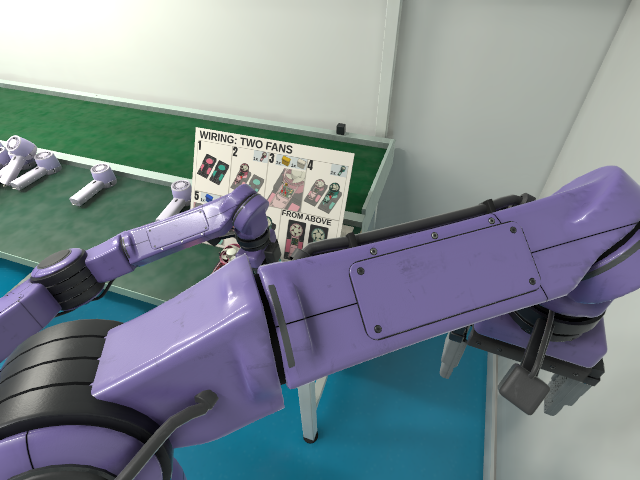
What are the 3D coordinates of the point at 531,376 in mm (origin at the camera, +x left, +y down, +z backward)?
(-139, 90, -254)

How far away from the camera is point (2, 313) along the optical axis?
581 mm

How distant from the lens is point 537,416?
39.49 inches

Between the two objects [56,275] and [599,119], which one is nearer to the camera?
[56,275]

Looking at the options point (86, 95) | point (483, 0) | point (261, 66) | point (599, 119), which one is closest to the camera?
point (599, 119)

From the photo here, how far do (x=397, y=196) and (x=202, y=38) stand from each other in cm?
99.0

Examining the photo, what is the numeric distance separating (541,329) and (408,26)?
1196 millimetres

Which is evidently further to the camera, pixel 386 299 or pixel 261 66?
pixel 261 66

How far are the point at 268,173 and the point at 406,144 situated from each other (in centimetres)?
72.8

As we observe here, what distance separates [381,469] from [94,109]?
6.027ft

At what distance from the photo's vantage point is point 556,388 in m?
0.380

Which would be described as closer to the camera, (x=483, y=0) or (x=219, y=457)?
(x=483, y=0)

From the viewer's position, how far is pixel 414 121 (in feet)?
4.643

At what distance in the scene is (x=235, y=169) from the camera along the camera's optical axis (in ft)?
3.225

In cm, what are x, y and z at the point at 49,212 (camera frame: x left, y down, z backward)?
(81.8, -8.3, -117.0)

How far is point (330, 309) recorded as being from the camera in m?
0.199

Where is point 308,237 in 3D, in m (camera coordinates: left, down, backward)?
(0.029, -0.006, -0.963)

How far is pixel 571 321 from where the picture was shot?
28.8 cm

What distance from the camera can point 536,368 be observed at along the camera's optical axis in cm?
25.2

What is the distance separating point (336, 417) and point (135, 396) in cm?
141.5

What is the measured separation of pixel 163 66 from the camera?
161.5cm

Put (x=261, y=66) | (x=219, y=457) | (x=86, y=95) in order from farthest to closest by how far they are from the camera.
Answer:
(x=86, y=95) → (x=261, y=66) → (x=219, y=457)

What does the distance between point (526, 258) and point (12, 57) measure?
8.062 feet
